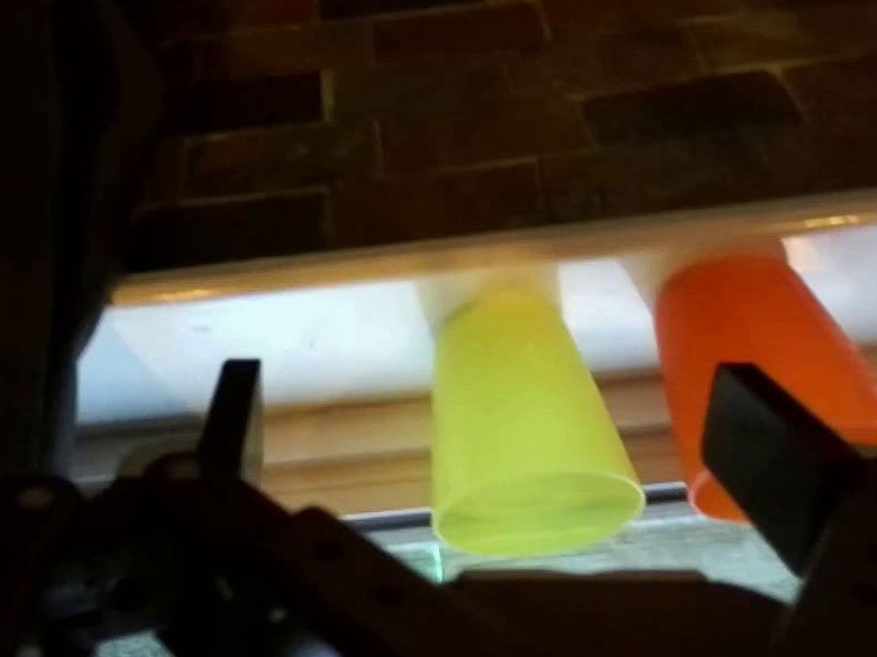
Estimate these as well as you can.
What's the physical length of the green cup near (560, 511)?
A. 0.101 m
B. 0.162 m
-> A
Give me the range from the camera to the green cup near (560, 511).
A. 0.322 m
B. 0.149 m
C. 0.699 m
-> A
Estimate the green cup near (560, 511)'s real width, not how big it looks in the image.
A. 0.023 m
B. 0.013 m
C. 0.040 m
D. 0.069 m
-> D
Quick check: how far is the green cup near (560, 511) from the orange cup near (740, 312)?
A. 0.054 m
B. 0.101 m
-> B
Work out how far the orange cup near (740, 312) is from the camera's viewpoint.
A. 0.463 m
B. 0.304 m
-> B
